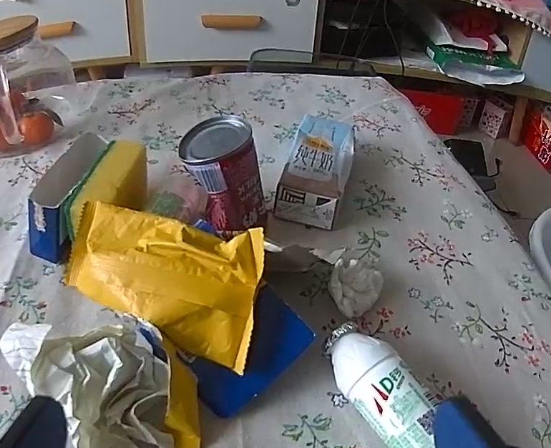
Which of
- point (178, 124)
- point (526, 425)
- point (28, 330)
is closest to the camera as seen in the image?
point (28, 330)

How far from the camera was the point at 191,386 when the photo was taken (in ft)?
0.71

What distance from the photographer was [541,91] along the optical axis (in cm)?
101.2

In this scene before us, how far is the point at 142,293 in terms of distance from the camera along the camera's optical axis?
221 mm

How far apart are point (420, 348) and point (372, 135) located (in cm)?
26.0

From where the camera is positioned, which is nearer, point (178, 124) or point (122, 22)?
point (178, 124)

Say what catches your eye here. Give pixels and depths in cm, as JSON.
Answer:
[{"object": "crumpled paper ball", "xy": [113, 398], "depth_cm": 19.4}, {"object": "red can", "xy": [224, 173], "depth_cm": 27.4}, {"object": "blue wrapper", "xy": [266, 351], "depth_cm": 22.6}, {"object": "milk carton", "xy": [314, 170], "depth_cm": 34.1}, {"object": "small tissue wad", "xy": [356, 285], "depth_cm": 27.9}, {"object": "yellow snack bag", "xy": [173, 273], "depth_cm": 22.4}]

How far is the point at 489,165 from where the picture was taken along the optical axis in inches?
42.10

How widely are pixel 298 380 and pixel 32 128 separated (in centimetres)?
35.1

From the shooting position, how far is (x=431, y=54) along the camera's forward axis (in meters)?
0.98

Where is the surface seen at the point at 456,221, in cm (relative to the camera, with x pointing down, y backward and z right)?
(-0.5, -36.6, 16.0)

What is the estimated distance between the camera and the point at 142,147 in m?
0.31

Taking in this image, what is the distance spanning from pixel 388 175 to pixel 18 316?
33.5 centimetres

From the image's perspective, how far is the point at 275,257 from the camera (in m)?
0.25

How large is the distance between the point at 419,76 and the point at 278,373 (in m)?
0.94

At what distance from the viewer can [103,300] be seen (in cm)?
23.0

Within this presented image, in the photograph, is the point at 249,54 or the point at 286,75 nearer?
the point at 286,75

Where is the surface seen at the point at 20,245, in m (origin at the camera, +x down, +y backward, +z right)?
(0.012, -0.299, -0.196)
